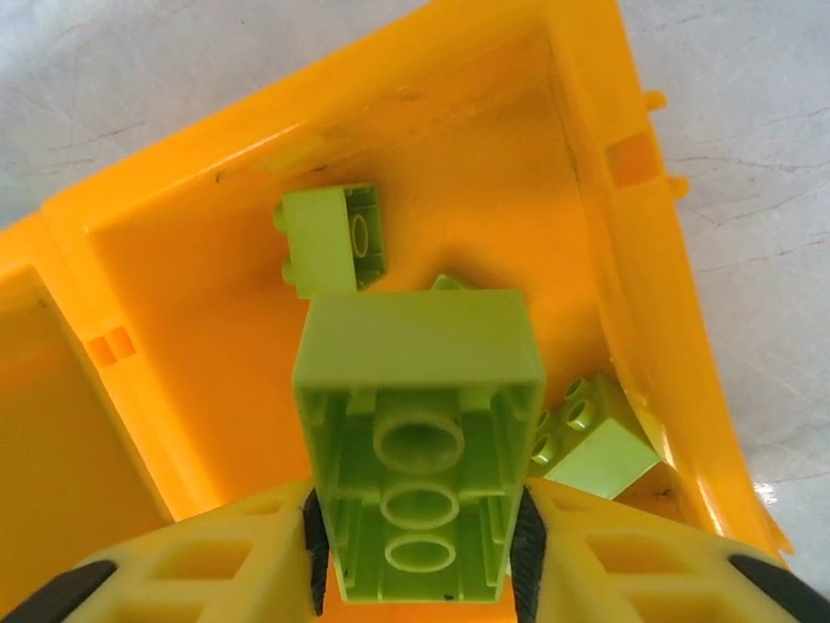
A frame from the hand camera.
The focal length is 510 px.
Question: Given the lime green brick near column 592, row 447 and the lime green lego near column 419, row 386, which one is closer to the end-effector's fingertips?
Answer: lime green lego

Question: i need to know: does the lime green lego near column 419, row 386 go farther from the camera or closer to the camera when it's moved to the orange bin near column 494, row 116?
Answer: farther

Question: Which way must the orange bin near column 494, row 116 move, left or right in the image, to line up with the gripper?
Answer: left

